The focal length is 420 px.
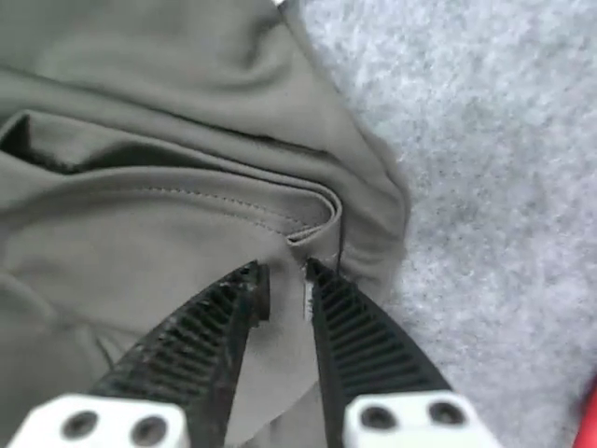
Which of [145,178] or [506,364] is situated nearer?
[145,178]

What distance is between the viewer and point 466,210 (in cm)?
12.7

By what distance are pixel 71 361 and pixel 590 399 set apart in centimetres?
19.2

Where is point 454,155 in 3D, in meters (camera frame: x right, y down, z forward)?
(0.045, -0.018, 0.119)

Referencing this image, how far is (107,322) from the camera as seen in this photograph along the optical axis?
0.476 ft

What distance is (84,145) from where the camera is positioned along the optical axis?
0.116 m

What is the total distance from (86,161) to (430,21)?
9.8 cm

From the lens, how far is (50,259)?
136mm

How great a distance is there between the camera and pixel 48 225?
0.130 meters

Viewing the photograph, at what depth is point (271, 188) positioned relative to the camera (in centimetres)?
11.9

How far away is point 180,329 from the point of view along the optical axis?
0.099m

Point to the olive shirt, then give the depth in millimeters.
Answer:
(169,225), 128 millimeters

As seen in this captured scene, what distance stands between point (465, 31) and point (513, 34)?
0.012 metres

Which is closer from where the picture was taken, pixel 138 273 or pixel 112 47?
pixel 112 47

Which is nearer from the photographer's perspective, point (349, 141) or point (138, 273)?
point (349, 141)

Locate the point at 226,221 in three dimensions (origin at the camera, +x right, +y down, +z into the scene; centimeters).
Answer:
(-2.0, 0.1, 12.6)

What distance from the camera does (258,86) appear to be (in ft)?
0.350

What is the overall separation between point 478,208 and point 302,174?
54mm
